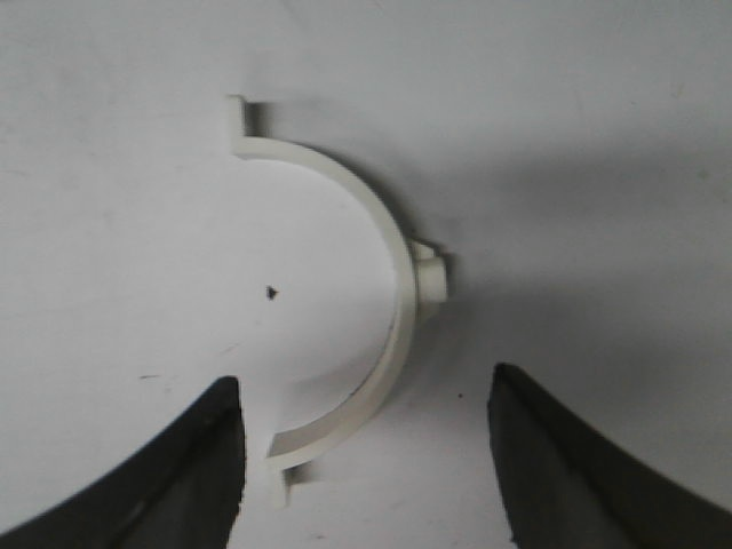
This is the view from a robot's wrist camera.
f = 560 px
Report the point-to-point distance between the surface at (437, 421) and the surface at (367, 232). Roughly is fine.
about 82 mm
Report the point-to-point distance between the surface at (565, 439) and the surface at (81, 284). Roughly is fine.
about 196 mm
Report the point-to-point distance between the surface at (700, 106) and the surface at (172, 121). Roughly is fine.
about 209 mm
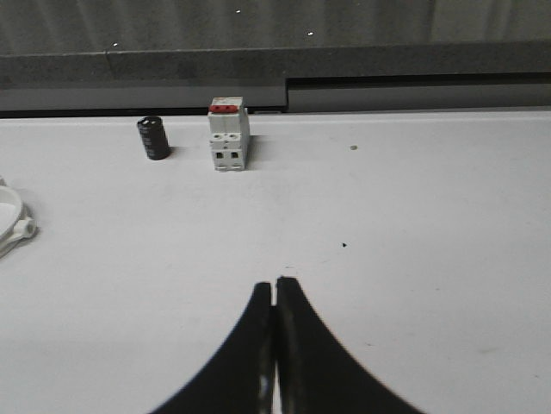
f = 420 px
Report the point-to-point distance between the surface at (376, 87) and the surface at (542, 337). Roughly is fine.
about 367 mm
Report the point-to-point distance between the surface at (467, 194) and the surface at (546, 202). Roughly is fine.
about 73 mm
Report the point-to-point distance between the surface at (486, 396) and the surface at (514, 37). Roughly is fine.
about 418 mm
